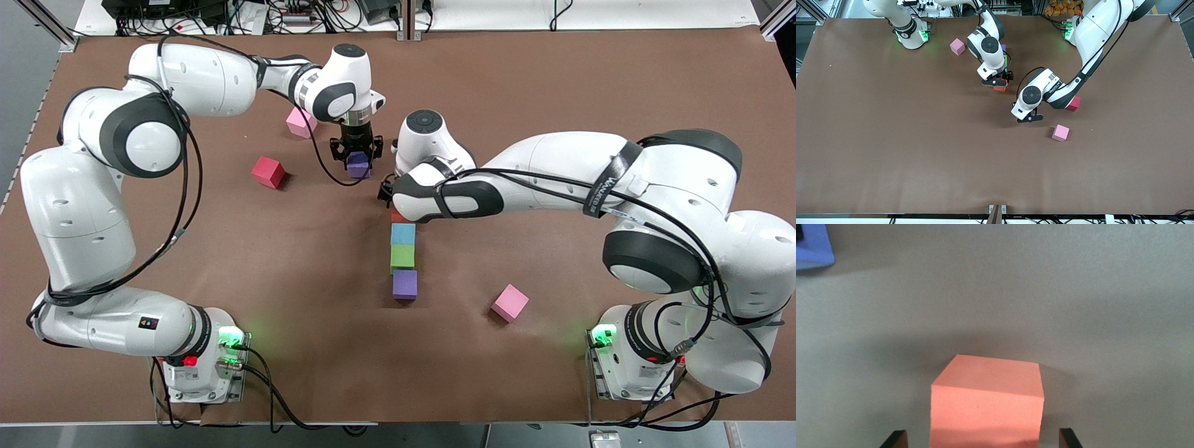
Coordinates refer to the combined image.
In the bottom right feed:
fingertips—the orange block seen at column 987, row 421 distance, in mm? Roughly 40 mm
